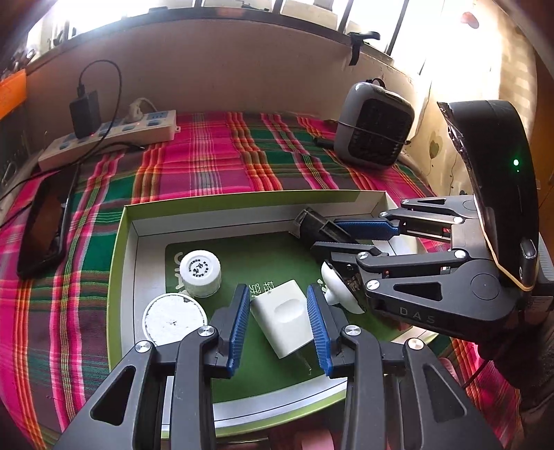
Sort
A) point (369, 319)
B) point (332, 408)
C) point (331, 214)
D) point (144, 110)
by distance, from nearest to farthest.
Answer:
point (332, 408) < point (369, 319) < point (331, 214) < point (144, 110)

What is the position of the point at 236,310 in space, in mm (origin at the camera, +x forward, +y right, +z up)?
(94, -19, -35)

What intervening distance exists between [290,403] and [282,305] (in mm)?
65

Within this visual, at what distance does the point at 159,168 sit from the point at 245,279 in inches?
6.60

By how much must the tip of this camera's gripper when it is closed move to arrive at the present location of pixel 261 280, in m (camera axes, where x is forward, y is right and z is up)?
(0.021, -0.010, 0.002)

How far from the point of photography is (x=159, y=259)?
0.471ft

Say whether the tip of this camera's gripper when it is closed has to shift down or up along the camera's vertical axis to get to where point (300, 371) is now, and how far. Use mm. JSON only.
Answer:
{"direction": "down", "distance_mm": 52}

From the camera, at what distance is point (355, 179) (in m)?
0.28

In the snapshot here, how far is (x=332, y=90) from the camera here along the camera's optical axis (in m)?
0.37

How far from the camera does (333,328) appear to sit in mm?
80

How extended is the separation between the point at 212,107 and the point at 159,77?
125mm

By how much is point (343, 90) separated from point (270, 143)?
0.25 m

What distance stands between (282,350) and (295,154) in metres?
0.25

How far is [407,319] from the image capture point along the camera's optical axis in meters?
0.09

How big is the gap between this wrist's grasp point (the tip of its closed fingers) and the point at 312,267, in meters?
0.05

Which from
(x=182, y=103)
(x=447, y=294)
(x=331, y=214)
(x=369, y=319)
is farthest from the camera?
(x=182, y=103)

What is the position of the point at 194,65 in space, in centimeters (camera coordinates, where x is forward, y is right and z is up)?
(26.6, -14.5, 29.9)

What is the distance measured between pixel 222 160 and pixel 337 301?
8.01 inches

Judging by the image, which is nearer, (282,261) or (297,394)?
(297,394)

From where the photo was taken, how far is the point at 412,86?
1.223ft

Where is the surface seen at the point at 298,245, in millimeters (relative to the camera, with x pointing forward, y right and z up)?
(179, 19, -9)

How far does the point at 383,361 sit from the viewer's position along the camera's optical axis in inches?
2.48

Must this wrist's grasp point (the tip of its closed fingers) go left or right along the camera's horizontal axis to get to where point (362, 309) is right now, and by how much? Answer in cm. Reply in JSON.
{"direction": "right", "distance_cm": 5.7}

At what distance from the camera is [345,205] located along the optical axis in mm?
201

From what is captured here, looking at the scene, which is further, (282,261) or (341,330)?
(282,261)

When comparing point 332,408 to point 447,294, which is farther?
point 332,408

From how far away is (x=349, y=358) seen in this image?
6.7 centimetres
